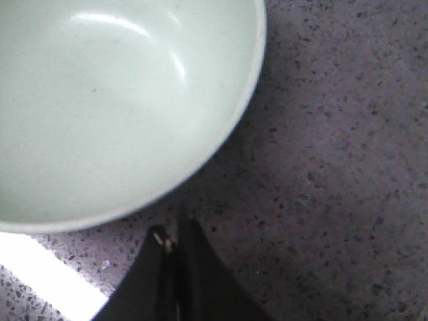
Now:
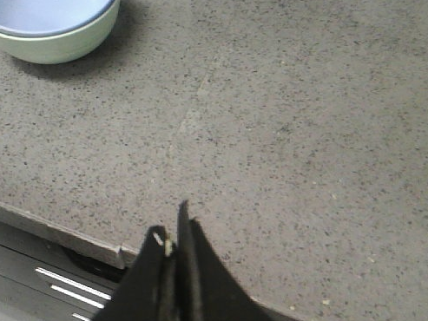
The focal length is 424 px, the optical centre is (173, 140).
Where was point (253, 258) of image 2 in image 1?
out of view
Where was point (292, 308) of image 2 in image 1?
out of view
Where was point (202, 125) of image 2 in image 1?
out of view
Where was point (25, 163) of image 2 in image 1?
out of view
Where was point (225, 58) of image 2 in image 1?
out of view
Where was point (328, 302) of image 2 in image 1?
out of view
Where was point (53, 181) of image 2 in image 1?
out of view
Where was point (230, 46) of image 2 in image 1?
out of view
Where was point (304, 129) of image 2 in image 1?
out of view
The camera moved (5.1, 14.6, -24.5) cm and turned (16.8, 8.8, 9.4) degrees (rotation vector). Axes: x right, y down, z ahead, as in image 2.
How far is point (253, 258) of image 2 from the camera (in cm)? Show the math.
Match in image 1: out of view, so can't triangulate
Estimated depth ~ 28.7 cm
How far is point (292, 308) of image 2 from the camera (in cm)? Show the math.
Match in image 1: out of view, so can't triangulate
Estimated depth ~ 26.9 cm
